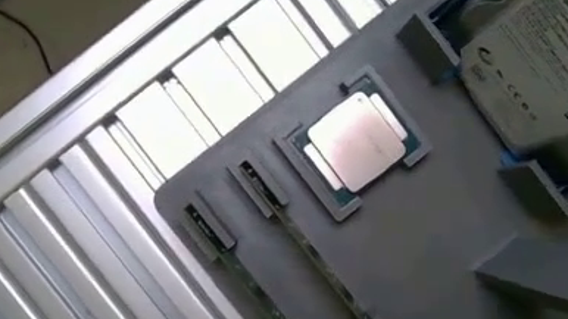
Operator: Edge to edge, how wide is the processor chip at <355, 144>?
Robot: 48 millimetres
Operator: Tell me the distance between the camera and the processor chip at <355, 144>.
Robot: 304 millimetres
